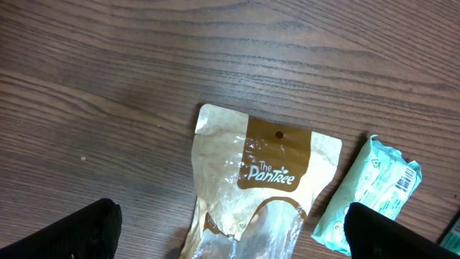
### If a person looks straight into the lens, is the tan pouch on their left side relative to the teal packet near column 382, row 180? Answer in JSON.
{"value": "no"}

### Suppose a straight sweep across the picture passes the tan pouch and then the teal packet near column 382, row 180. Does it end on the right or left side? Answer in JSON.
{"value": "right"}

